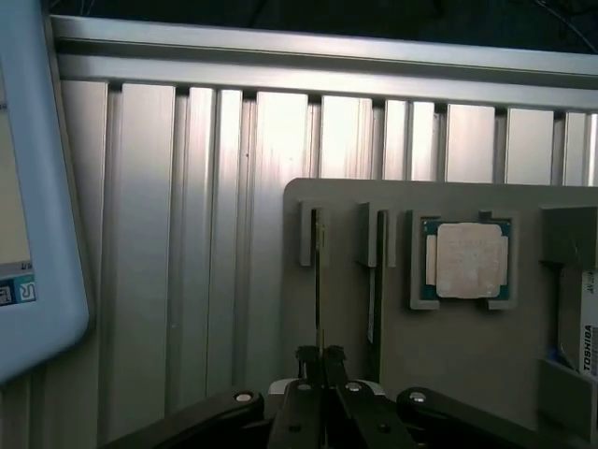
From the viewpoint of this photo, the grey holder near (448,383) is 22.6 centimeters away.
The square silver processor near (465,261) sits 21.2 centimeters from the camera.
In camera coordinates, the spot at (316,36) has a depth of 22.8 centimeters.
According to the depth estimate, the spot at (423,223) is 21.4 centimeters from the camera.
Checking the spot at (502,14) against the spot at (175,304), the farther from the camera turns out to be the spot at (502,14).
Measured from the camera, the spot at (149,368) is 22.0 centimeters away.
